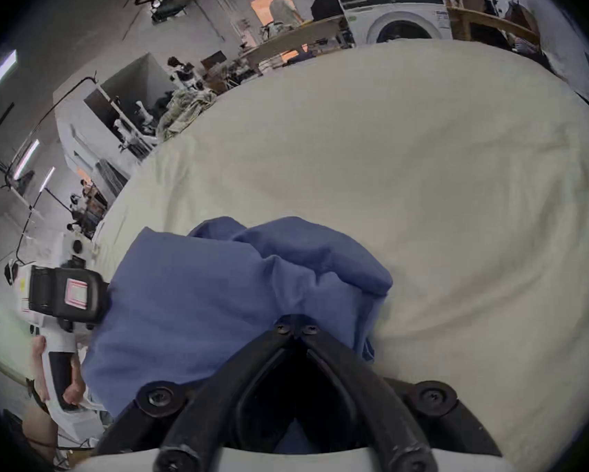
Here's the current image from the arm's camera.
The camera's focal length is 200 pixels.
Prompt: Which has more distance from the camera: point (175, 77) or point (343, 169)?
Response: point (175, 77)

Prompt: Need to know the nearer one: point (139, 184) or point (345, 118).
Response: point (345, 118)

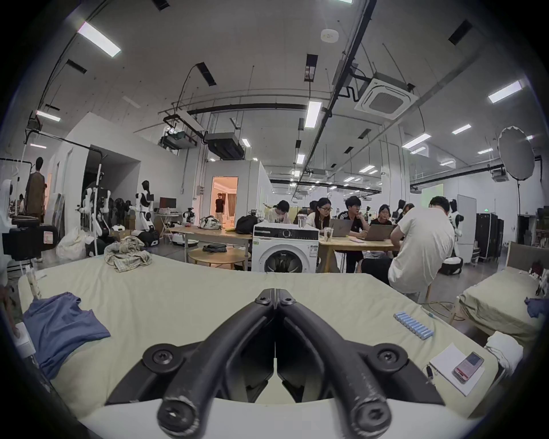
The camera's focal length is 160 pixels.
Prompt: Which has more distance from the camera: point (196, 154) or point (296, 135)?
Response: point (296, 135)

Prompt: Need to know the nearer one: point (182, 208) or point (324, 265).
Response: point (324, 265)

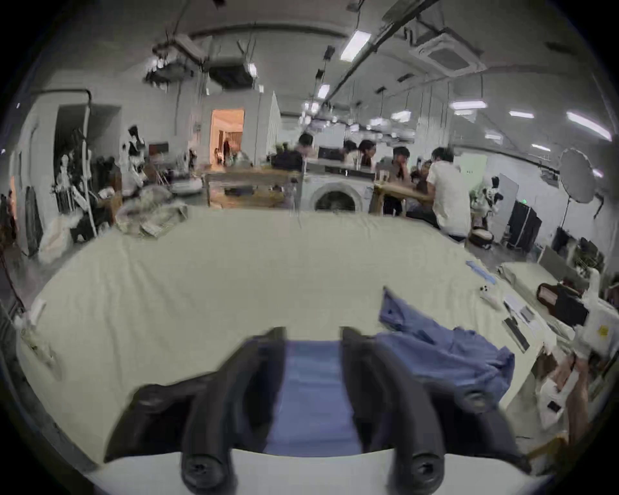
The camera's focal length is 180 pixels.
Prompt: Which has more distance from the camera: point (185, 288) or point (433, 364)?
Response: point (185, 288)

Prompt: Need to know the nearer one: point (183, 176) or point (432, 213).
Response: point (432, 213)

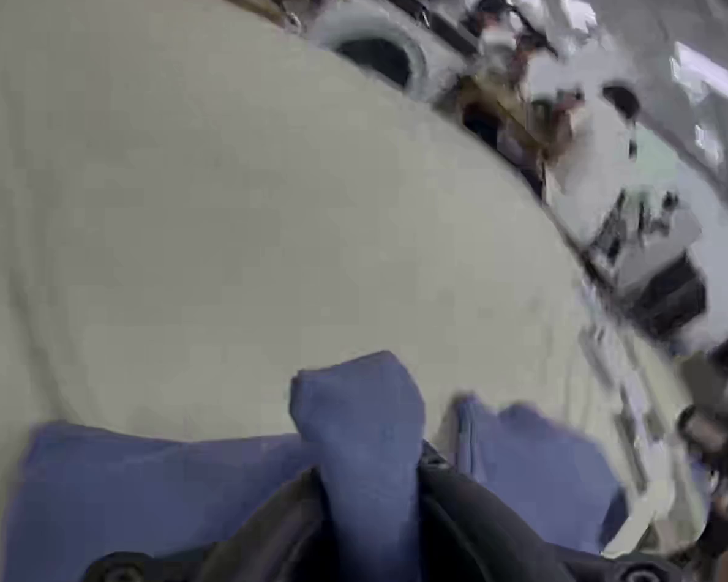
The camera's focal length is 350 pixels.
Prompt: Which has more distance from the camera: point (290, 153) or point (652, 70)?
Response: point (652, 70)

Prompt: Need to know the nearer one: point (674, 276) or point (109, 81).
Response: point (109, 81)

